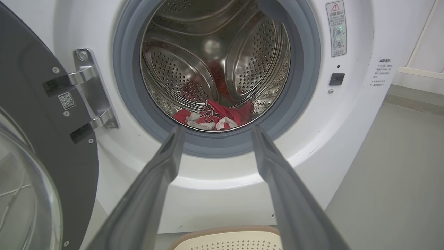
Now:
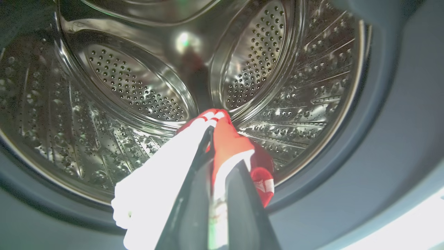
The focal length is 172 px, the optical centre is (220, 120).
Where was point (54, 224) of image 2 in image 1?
[152, 111]
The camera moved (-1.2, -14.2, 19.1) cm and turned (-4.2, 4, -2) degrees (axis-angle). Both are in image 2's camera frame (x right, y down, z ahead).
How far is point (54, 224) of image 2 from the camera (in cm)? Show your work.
In image 1: (152, 111)
Lens distortion: too large to triangulate
Depth by eye ≈ 14.5 cm
